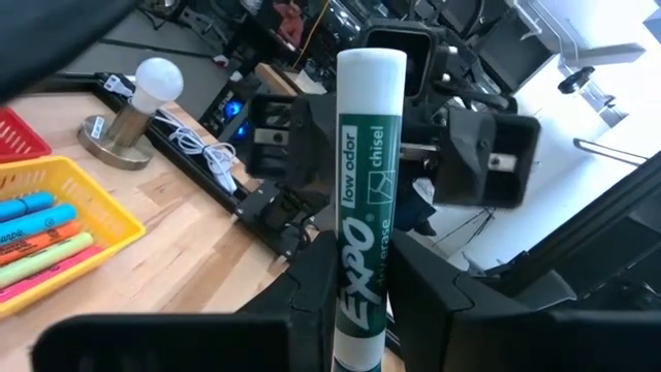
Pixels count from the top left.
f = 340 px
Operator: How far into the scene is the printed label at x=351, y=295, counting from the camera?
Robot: 3.7 inches
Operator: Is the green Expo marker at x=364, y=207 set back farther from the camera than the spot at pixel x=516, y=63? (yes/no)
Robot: no
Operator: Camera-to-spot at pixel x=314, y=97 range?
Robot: 7.8 inches
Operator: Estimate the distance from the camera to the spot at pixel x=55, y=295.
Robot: 11.5 inches
